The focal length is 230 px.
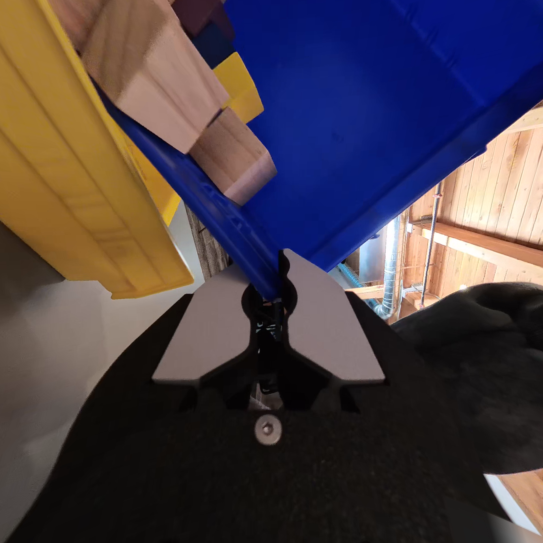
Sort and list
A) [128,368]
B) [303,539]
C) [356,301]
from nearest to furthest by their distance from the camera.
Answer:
[303,539]
[128,368]
[356,301]

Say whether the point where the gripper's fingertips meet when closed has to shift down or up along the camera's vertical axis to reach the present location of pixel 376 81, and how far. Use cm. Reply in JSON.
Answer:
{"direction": "up", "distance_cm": 12.9}

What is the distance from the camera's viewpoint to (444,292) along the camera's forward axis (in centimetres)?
372.6

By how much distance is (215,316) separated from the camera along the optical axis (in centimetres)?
8.3

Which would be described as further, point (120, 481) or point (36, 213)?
point (36, 213)

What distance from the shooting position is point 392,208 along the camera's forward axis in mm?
147

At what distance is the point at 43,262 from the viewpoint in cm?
16.1

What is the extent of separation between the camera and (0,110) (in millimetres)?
97

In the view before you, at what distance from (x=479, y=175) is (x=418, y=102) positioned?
12.492ft

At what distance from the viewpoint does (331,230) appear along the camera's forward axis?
6.96 inches

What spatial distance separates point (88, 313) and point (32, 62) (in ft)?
0.55

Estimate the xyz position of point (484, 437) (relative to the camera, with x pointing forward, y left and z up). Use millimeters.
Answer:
(220, -205, -160)

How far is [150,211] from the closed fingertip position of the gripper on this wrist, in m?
0.07

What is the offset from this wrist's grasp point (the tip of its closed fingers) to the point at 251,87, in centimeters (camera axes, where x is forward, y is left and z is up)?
(-0.6, 1.1, 10.1)

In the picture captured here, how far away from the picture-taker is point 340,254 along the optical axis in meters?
0.15

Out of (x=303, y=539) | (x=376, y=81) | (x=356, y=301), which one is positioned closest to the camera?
(x=303, y=539)

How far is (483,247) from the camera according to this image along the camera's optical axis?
2.52 m

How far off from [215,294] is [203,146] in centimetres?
10.1

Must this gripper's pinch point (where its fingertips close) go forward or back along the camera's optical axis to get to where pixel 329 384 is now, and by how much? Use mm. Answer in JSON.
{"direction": "back", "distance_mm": 80}

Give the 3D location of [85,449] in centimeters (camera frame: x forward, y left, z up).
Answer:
(4.9, 4.0, -3.9)

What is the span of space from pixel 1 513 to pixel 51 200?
0.17 metres

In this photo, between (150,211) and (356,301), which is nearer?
(356,301)

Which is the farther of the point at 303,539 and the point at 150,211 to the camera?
the point at 150,211

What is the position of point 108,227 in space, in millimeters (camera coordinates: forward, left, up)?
(138, 98, 27)

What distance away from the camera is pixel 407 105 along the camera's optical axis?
0.535ft

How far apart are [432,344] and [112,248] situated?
12.15 inches

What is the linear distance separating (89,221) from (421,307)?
4.21m
